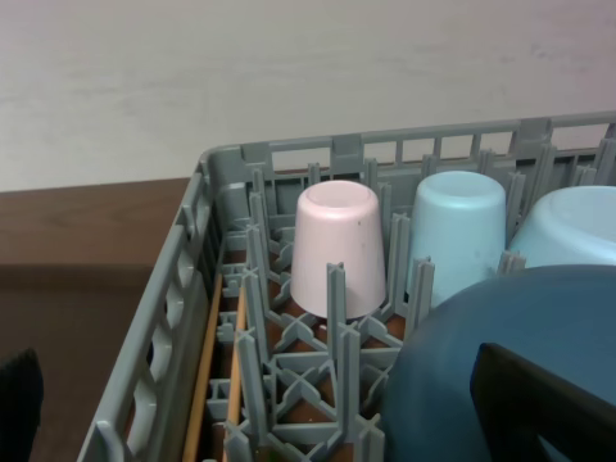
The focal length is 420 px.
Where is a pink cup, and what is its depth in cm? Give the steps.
Pixel: (336, 216)
Opposite edges: (294, 249), (381, 249)
Size in the image = 381 - 294 = 87 px
True size: about 6.2 cm
Depth = focal length * true size / size in the image = 420 * 6.2 / 87 = 29.9 cm
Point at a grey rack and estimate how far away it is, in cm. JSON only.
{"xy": [236, 211], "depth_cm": 45.9}
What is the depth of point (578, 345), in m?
0.169
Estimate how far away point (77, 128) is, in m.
0.609
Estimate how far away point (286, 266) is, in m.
0.401
